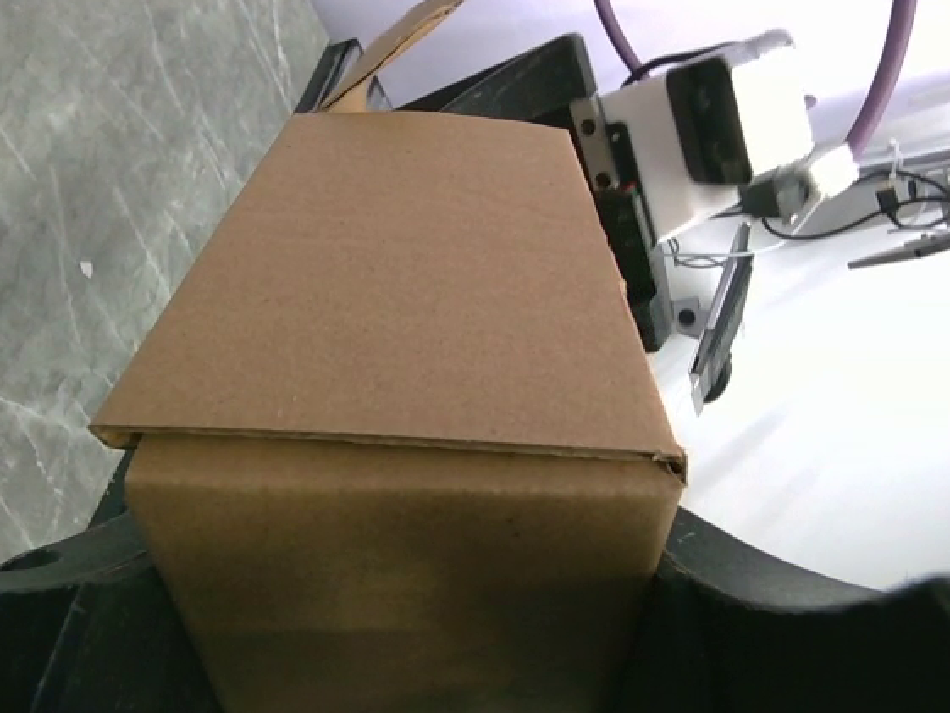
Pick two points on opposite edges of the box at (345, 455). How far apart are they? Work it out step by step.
Real size ≈ 6.1 cm
Edges: (150, 546), (632, 323)
Size in the image = √((632 - 150)² + (546 - 323)²) = 531 px
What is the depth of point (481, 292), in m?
0.09
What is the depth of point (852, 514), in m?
1.54
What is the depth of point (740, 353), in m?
1.16
